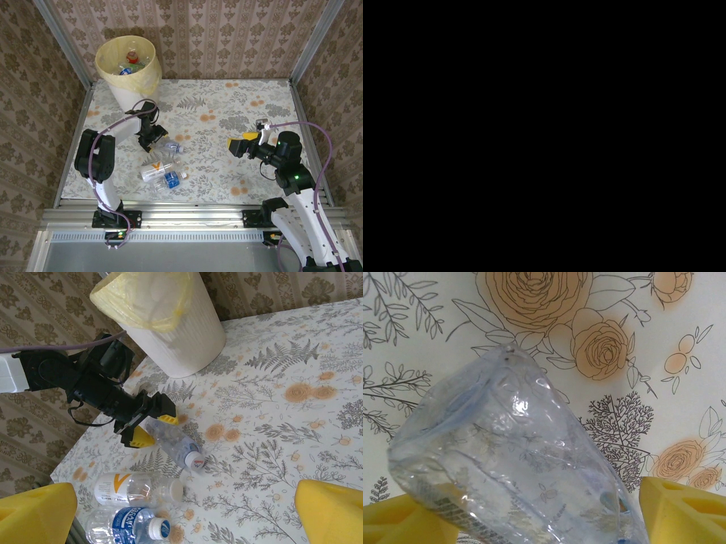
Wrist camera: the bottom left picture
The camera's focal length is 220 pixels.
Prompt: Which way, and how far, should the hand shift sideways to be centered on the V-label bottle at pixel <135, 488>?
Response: Left: 0.08 meters

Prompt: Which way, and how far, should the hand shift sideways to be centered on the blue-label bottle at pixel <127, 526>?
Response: Left: 0.09 meters

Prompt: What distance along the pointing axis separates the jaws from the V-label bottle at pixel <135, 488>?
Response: 0.23 meters

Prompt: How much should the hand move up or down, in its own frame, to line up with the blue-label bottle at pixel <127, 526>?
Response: Down: 0.24 meters

